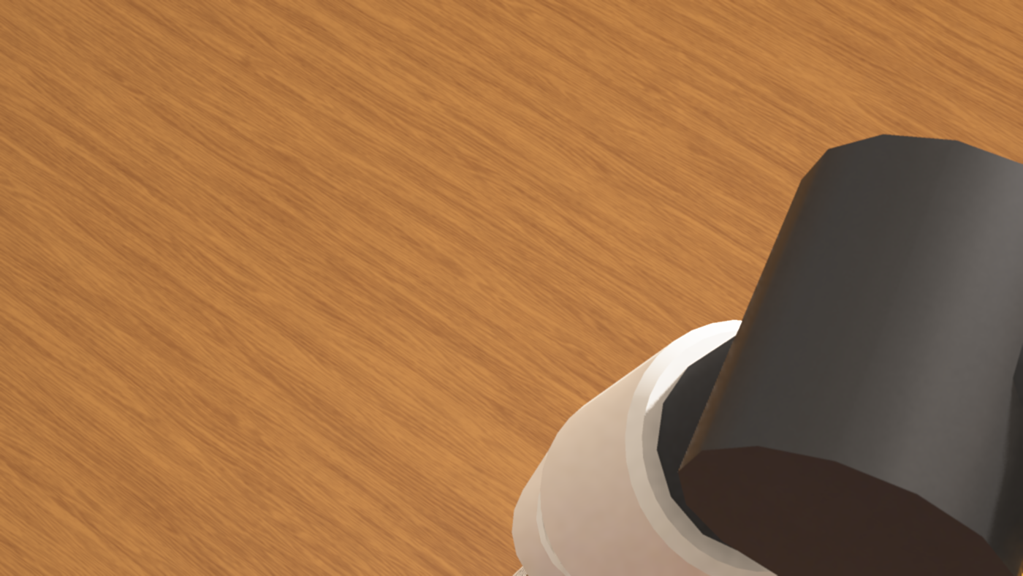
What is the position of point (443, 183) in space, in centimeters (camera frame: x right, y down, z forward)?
(-7.4, -11.2, 184.4)

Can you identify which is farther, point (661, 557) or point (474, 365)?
point (474, 365)

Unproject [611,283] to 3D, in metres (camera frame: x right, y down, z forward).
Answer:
(0.105, -0.004, 1.789)

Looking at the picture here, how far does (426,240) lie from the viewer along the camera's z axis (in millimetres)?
1812

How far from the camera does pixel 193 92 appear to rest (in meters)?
1.898

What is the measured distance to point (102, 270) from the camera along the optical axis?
1.794m

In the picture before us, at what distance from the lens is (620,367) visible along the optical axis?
5.723 feet

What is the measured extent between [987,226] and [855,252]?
24 millimetres

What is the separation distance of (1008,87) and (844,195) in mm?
1671

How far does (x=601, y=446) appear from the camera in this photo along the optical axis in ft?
1.329

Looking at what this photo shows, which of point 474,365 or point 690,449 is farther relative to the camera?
point 474,365

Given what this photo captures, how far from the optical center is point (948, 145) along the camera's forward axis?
31.5 cm

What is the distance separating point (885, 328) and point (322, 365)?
4.830 ft

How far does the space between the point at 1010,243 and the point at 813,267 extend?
0.035 meters

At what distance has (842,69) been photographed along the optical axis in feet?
6.281

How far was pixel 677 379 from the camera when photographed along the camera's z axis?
0.391 metres

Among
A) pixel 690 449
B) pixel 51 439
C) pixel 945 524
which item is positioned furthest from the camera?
pixel 51 439

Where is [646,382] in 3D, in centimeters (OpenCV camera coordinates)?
(3.1, 2.2, 39.1)

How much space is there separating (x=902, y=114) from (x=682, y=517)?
1.574 m

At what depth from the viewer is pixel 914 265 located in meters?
0.302

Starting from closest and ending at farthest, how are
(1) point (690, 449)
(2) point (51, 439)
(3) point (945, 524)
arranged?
(3) point (945, 524) < (1) point (690, 449) < (2) point (51, 439)

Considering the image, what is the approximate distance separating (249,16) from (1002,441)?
1.729 m
